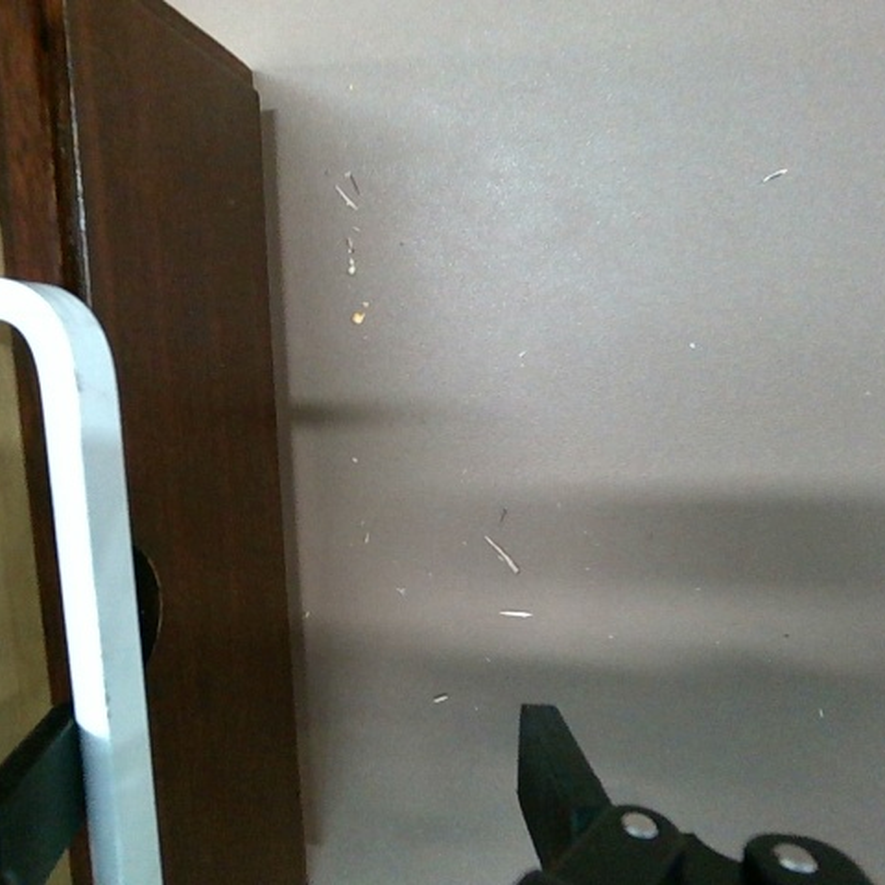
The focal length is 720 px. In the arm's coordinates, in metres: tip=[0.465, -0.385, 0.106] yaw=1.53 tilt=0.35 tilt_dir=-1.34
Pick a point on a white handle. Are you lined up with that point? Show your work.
White handle: at (61, 330)
Where the gripper would land: (429, 563)
Gap right in the image ≈ -0.031 m
Gap up in the image ≈ 0.090 m
Image right, in the arm's axes = (cos(yaw), sin(yaw)) = (cos(1.53), sin(1.53)) = (0.041, 0.999)
Image up, in the arm's axes = (-sin(yaw), cos(yaw)) = (-0.999, 0.041)
Move = gap right × image right + gap up × image up = -0.031 × (0.041, 0.999) + 0.090 × (-0.999, 0.041) = (-0.091, -0.027) m
New position = tip + move = (0.465, -0.385) + (-0.091, -0.027) = (0.374, -0.412) m
Length of the move = √((-0.091)² + (-0.027)²) = 0.095 m
Lined up (within 0.02 m)? 0.095 ≥ 0.02, so no
